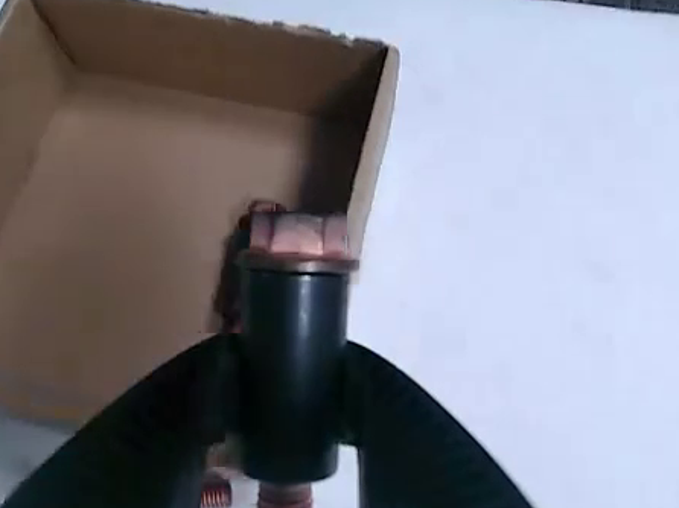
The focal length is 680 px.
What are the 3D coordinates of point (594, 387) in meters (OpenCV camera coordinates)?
(0.095, 0.050, 0.261)

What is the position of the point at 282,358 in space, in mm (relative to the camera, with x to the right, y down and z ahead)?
(-11, 19, 127)

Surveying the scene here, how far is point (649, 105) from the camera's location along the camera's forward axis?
0.308 m

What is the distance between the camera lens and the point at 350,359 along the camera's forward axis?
0.442ft

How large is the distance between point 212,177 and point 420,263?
0.097m

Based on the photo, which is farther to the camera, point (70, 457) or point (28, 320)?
point (28, 320)

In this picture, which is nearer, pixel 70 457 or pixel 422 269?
pixel 70 457

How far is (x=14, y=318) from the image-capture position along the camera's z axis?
26.8 centimetres

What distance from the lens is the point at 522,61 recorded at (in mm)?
318

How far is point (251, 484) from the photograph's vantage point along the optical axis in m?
0.243

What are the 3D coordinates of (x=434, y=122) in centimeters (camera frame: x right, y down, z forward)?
(4.2, -5.8, 30.6)

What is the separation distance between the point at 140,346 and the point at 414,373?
0.107 metres

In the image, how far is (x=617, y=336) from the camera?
0.269m

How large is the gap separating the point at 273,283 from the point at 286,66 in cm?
17.5

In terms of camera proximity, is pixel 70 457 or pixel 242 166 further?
pixel 242 166

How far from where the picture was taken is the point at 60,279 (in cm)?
27.6

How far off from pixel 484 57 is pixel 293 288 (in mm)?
230

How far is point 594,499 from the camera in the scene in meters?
0.246

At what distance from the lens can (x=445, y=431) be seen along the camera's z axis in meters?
0.108

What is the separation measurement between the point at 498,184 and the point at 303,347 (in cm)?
19.0
